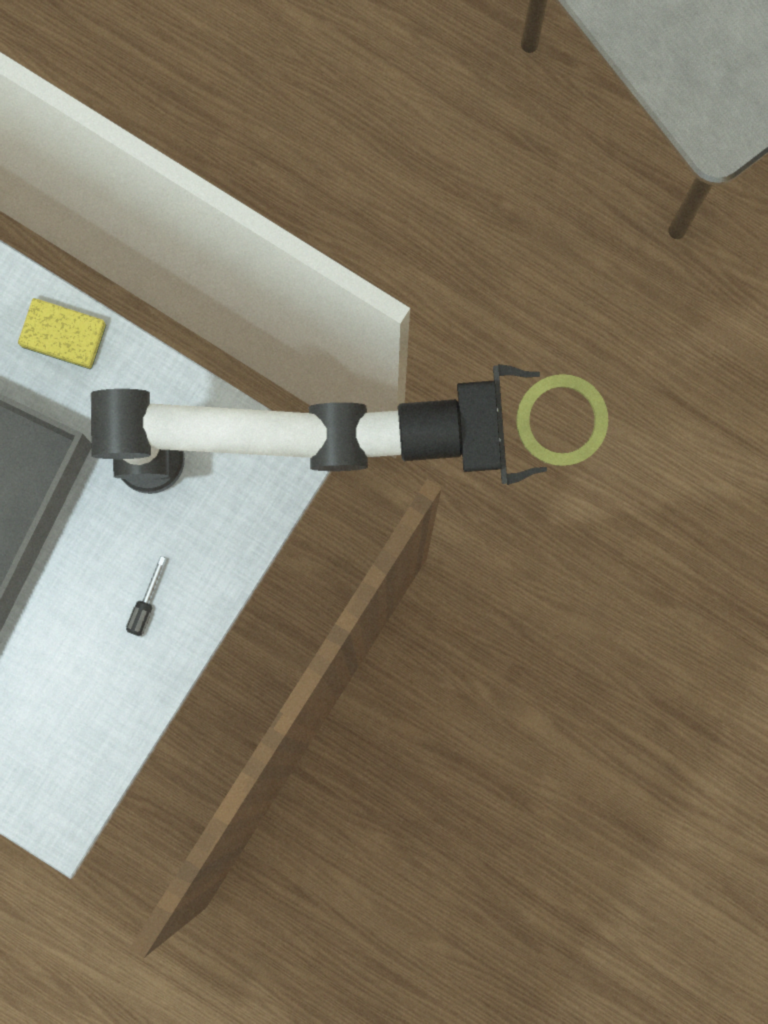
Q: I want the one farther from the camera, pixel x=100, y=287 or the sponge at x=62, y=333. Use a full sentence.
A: Between pixel x=100, y=287 and the sponge at x=62, y=333, the more distant from the lens is pixel x=100, y=287.
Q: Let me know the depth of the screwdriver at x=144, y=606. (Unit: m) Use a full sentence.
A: By my estimate, the screwdriver at x=144, y=606 is 3.44 m from the camera.
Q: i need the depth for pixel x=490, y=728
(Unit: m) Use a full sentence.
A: Measured from the camera, pixel x=490, y=728 is 4.35 m away.
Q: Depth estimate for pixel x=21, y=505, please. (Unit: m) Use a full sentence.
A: Relative to the camera, pixel x=21, y=505 sits at a depth of 3.47 m.
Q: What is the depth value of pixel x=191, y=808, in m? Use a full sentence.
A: The camera depth at pixel x=191, y=808 is 4.34 m.
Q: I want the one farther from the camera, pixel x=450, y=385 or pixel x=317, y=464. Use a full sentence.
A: Of pixel x=450, y=385 and pixel x=317, y=464, the one with the larger depth is pixel x=450, y=385.
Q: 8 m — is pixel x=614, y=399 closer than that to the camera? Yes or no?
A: Yes
